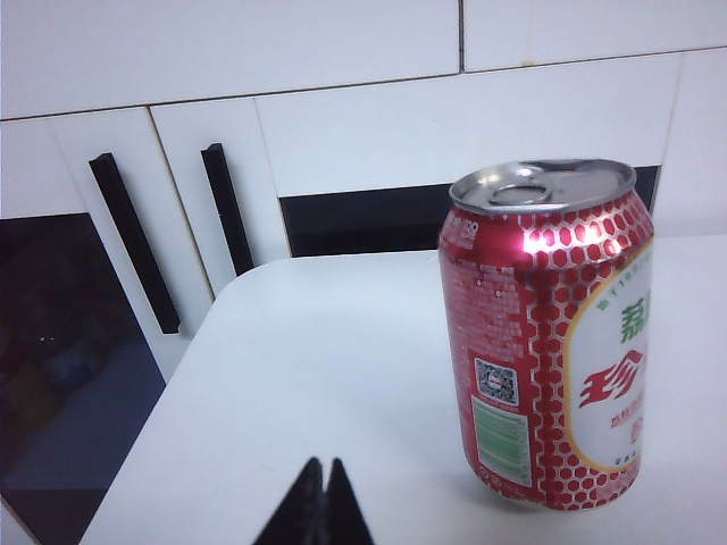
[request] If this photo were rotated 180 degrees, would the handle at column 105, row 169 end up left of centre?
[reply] no
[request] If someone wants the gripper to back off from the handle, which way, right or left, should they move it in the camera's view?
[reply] right
